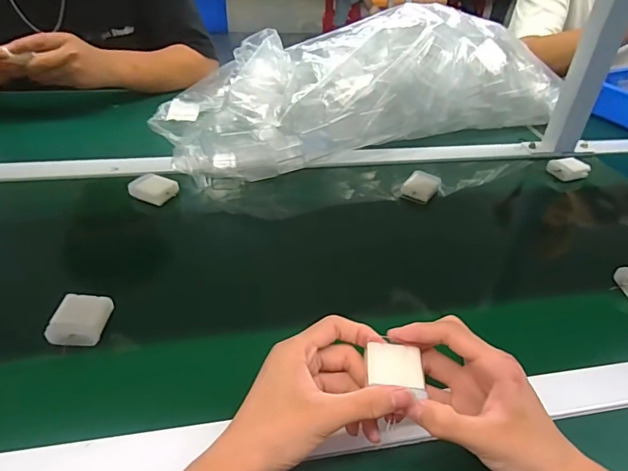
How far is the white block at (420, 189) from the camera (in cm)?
62.8
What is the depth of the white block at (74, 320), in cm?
41.2
